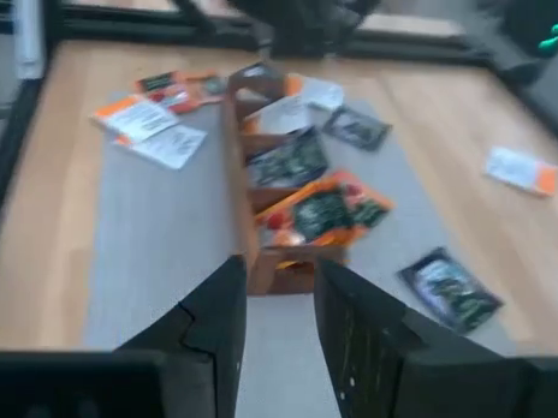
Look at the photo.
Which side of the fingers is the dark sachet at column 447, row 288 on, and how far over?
0.180 m right
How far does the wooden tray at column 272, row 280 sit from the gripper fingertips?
0.212 m
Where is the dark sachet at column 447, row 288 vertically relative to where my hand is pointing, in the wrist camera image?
0.137 m down
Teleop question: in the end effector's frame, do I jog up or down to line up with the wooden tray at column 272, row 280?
down
